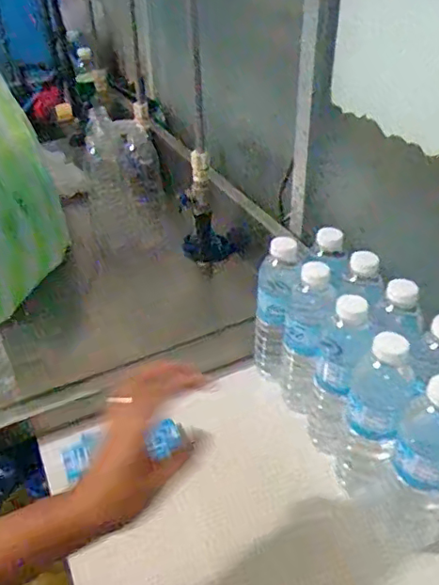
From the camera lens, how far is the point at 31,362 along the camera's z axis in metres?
0.71

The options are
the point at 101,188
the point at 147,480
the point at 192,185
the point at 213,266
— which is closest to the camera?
the point at 147,480

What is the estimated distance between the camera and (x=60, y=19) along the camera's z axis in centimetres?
110.0

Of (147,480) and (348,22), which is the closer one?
(147,480)

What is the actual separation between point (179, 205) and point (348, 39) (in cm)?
34.9

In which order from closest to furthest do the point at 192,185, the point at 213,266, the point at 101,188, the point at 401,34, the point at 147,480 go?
the point at 147,480 → the point at 401,34 → the point at 192,185 → the point at 213,266 → the point at 101,188

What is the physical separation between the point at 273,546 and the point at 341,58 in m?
0.54

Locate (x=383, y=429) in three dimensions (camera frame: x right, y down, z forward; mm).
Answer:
(162, 135, 542)

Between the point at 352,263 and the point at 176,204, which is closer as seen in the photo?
the point at 352,263

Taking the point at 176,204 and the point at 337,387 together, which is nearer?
the point at 337,387

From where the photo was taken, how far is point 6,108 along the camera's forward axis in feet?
2.69

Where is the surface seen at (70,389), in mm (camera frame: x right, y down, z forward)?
(-186, 121, 673)

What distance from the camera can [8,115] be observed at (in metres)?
0.82

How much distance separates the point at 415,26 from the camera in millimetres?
568

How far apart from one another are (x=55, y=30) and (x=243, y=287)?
0.75 m

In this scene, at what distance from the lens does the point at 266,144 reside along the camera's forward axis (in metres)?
1.02

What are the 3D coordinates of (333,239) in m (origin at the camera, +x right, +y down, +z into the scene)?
(0.140, -0.066, 0.661)

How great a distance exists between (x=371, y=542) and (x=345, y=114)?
1.579ft

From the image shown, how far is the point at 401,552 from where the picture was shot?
0.56 metres

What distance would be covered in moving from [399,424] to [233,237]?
1.458ft

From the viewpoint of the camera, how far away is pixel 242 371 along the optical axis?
2.450ft

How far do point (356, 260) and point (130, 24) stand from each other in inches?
28.46

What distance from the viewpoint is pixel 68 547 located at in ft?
1.38
